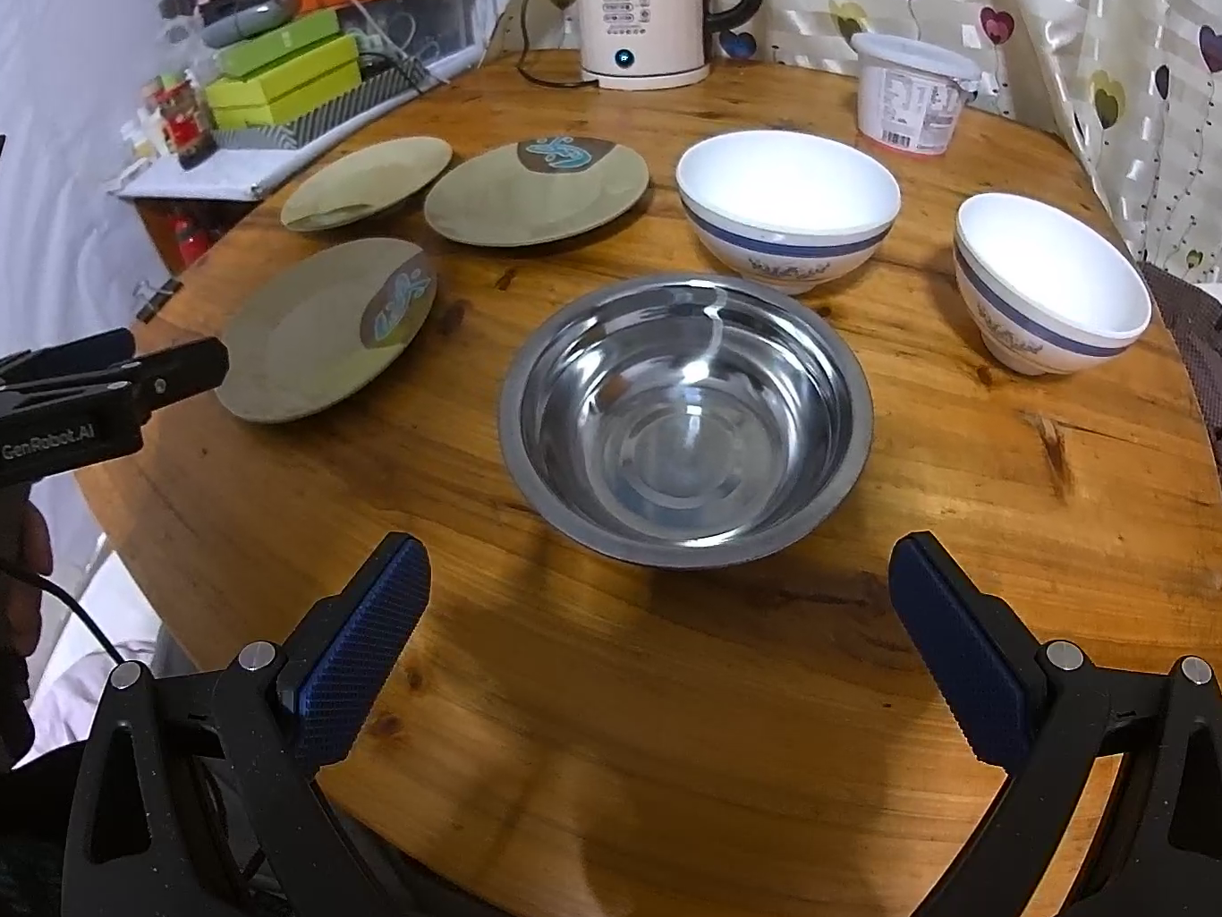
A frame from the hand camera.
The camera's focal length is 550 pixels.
**Question:** Point to a steel bowl.
**Answer:** [684, 413]

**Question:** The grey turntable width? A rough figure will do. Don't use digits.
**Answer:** not in view

